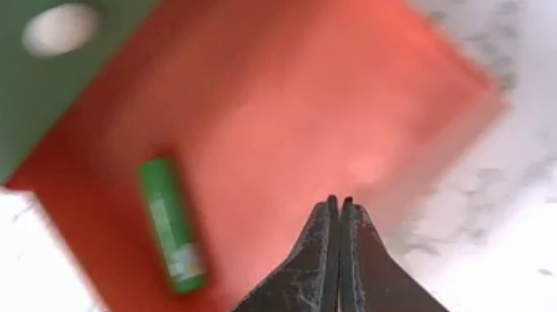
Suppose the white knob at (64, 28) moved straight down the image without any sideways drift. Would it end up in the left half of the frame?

Yes

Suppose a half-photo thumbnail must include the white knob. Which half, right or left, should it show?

Left

